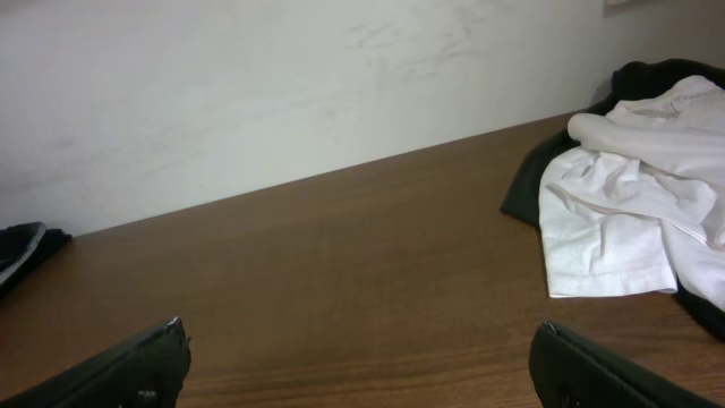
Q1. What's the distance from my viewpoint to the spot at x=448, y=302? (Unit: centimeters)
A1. It's roughly 32.0 cm from the lens.

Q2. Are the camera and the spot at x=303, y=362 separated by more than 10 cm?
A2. Yes

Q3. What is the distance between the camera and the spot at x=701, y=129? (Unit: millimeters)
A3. It's roughly 363 mm from the lens.

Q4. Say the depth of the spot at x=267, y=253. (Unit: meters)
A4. Depth: 0.470 m.

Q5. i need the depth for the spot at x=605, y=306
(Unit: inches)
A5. That's 10.8 in.

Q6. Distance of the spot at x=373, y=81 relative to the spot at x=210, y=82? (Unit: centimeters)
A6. Just about 25.2 cm.

